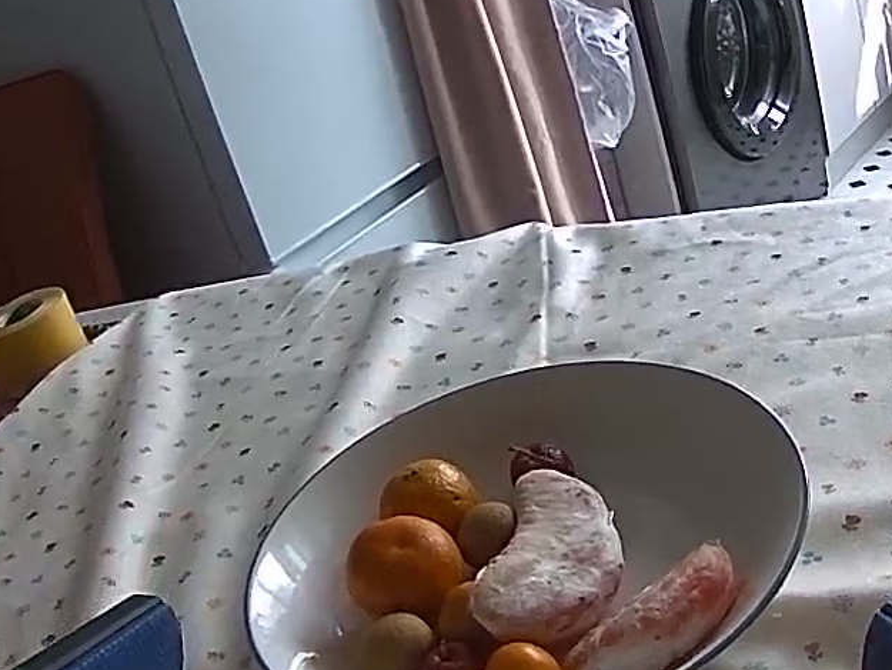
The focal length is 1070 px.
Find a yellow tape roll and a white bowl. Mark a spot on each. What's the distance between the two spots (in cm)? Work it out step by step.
Yellow tape roll: pixel (23, 340), depth ≈ 70.7 cm
White bowl: pixel (688, 463), depth ≈ 41.1 cm
Difference across the image ≈ 42.3 cm
Depth difference = 70.7 - 41.1 = 29.6 cm
Straight-line distance = sqrt(difference across the image^2 + depth difference^2) = sqrt(42.3^2 + 29.6^2) = 51.6 cm
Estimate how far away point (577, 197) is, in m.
1.592
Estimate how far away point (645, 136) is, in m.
1.836
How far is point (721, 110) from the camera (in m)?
1.985
